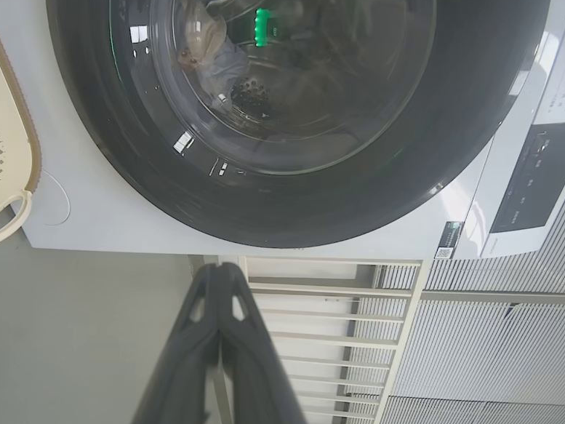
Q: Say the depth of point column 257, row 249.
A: 0.506 meters.
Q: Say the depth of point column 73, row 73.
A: 0.344 meters.
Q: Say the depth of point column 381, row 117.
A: 0.420 meters.
